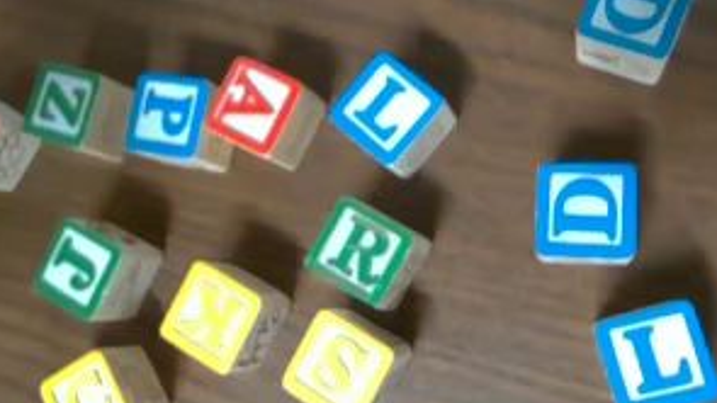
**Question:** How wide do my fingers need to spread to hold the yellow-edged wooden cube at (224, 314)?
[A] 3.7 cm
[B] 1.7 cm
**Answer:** A

